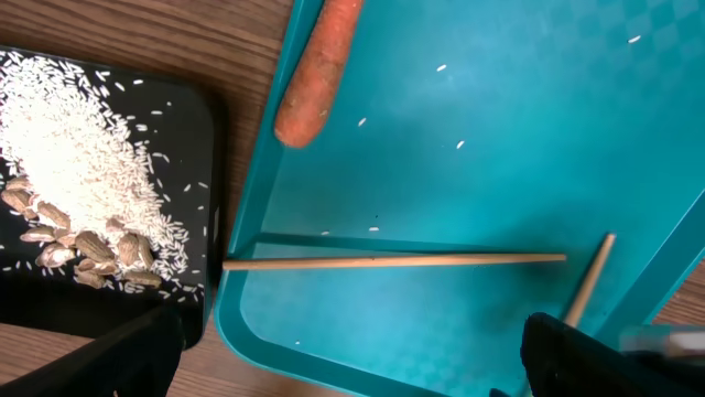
Which is closest to the pincers, the black tray at pixel (x=50, y=303) or the orange carrot at pixel (x=306, y=104)? Answer in a sentence.

Out of the black tray at pixel (x=50, y=303) and the orange carrot at pixel (x=306, y=104), the TCP is closer to the orange carrot.

The teal tray at pixel (x=568, y=104) relative to the end effector axis, up/down, as seen from the wrist camera (inches)? Answer in a sentence.

In the gripper frame, the teal tray at pixel (x=568, y=104)'s up/down displacement from the approach line is 1.1 inches up.

Measured only along the gripper's pointing direction, how far away from the fingertips is the teal tray at pixel (x=568, y=104) (inches)? Answer in a sentence.

The forward offset of the teal tray at pixel (x=568, y=104) from the gripper's fingertips along the gripper's axis is 6.0 inches.

